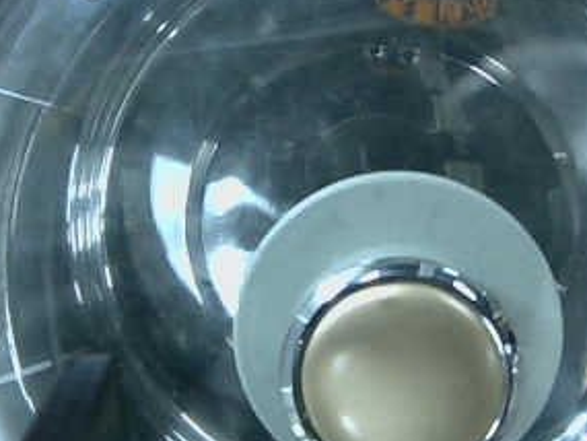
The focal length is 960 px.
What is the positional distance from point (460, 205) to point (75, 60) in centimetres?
11.1

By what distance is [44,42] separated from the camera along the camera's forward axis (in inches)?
9.34

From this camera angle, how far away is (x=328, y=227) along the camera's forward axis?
0.614 ft

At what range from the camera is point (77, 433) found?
12.5 cm

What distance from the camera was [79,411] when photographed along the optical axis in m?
0.13

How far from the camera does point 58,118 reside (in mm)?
252

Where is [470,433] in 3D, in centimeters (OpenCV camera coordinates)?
(3.2, 3.8, 17.4)

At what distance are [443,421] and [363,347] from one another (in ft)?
0.06

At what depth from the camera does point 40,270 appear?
10.50 inches

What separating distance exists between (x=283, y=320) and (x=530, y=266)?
5.0cm

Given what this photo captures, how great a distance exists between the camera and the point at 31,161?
252mm

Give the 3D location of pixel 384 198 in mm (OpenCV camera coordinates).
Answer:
(18, -4, 186)

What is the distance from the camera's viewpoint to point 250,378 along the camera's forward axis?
200 millimetres

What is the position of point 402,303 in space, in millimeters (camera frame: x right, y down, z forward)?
(19, 15, 171)

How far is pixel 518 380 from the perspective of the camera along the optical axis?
0.580 feet
